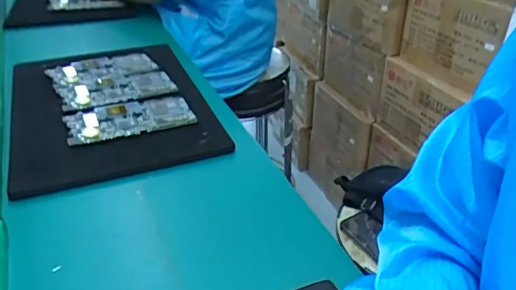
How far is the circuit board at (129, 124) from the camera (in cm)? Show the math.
Edge pixels: (67, 137), (194, 114)
Real span ≈ 16.5 cm
Span in the image = √((194 − 67)² + (137 − 114)²) = 129 px
Focal length ≈ 460 px
Distance from the camera = focal length × real span / span in the image = 460 × 16.5 / 129 = 58.8 cm
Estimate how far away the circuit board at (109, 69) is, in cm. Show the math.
Edge pixels: (52, 81), (157, 64)
Real span ≈ 16.1 cm
Span in the image = √((157 − 52)² + (81 − 64)²) = 106 px
Distance from the camera = focal length × real span / span in the image = 460 × 16.1 / 106 = 69.9 cm
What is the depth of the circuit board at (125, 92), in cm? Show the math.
Edge pixels: (62, 101), (172, 81)
Real span ≈ 15.9 cm
Span in the image = √((172 − 62)² + (101 − 81)²) = 112 px
Distance from the camera = focal length × real span / span in the image = 460 × 15.9 / 112 = 65.3 cm
